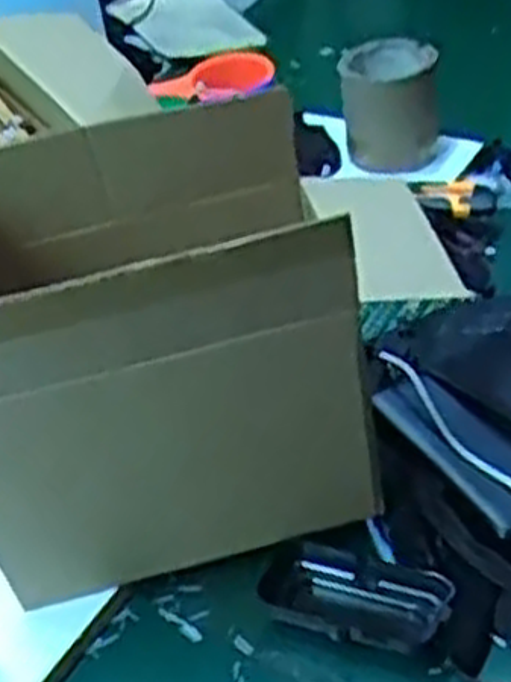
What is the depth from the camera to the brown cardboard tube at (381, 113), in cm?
96.1
